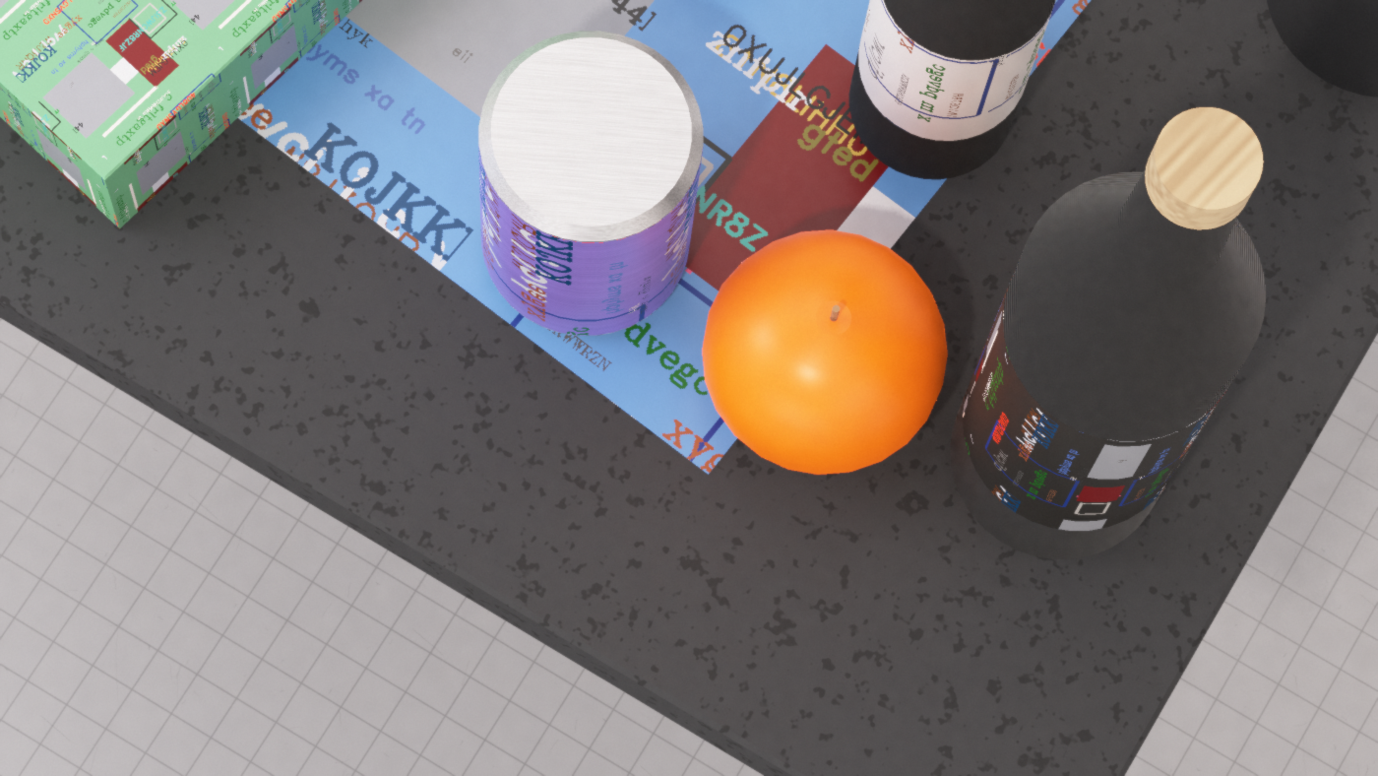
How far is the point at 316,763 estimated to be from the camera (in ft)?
7.030

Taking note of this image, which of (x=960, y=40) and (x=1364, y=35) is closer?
(x=960, y=40)

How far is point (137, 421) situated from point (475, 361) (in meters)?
0.910

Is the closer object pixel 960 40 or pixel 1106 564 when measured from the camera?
pixel 960 40

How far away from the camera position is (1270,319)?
1339 mm

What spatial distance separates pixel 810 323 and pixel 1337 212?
222mm

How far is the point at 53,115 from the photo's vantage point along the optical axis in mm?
1285

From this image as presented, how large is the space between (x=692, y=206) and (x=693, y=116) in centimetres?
4.1

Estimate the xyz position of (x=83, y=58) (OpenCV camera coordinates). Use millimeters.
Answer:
(-208, -113, 1291)

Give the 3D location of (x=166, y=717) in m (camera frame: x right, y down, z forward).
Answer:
(-0.299, 0.188, 2.147)

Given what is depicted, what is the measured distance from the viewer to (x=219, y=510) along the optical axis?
7.163ft

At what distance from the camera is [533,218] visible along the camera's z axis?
1.223m

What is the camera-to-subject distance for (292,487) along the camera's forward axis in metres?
1.325

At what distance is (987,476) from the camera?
4.152 feet

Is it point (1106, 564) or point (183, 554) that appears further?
point (183, 554)

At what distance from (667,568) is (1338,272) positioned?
0.265 m

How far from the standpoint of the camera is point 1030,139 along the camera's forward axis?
1.354 m
